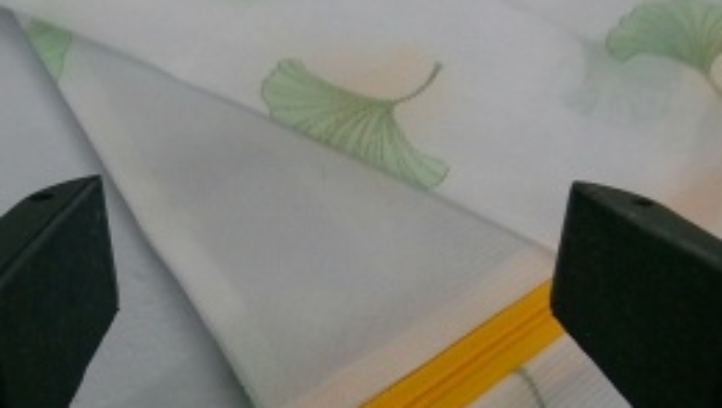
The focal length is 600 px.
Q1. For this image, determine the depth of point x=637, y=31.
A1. 217 mm.

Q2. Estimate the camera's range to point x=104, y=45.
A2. 176 mm.

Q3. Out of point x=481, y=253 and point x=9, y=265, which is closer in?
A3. Point x=9, y=265.

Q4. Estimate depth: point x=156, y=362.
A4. 129 mm.

